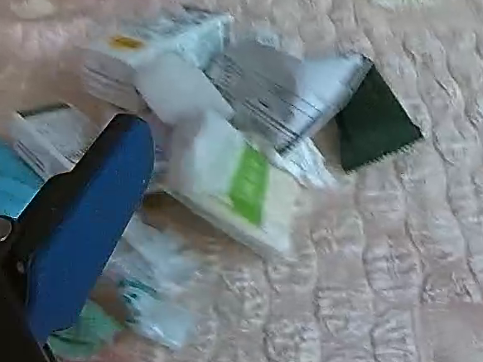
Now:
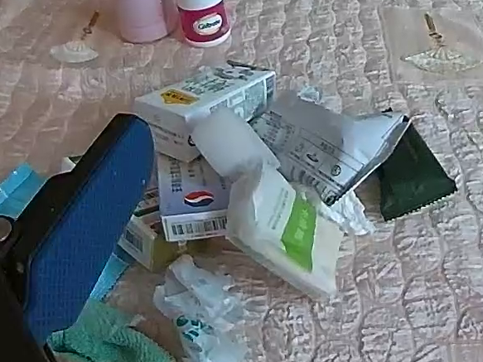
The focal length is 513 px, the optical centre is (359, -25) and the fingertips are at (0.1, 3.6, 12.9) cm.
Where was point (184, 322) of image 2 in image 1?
[125, 285]
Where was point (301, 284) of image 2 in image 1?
[251, 242]
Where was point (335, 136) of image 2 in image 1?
[288, 79]
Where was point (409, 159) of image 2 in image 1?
[371, 105]
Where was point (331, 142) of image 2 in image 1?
[284, 86]
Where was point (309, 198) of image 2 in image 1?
[261, 147]
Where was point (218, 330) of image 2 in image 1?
[163, 293]
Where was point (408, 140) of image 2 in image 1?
[370, 84]
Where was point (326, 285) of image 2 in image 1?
[280, 243]
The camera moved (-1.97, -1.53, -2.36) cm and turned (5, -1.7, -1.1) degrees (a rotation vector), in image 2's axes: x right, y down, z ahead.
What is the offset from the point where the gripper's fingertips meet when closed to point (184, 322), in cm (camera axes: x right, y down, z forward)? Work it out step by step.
In image 1: (125, 285)
Lens distortion: too large to triangulate
Depth by eye ≈ 20.6 cm
Right of the camera ≈ -8.9 cm
Down from the camera ≈ 17.7 cm
From the fingertips = (right, down, depth) - fingertips = (-8.9, 17.7, 20.6) - (0.1, 3.6, 12.9) = (-9.0, 14.1, 7.7) cm
Between the fingers? no
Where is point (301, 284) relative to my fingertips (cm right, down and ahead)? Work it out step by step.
In image 1: (251, 242)
Lens distortion: too large to triangulate
Depth by eye ≈ 24.4 cm
Right of the camera ≈ -3.2 cm
Down from the camera ≈ 17.0 cm
From the fingertips = (right, down, depth) - fingertips = (-3.2, 17.0, 24.4) - (0.1, 3.6, 12.9) = (-3.3, 13.4, 11.5) cm
Between the fingers? no
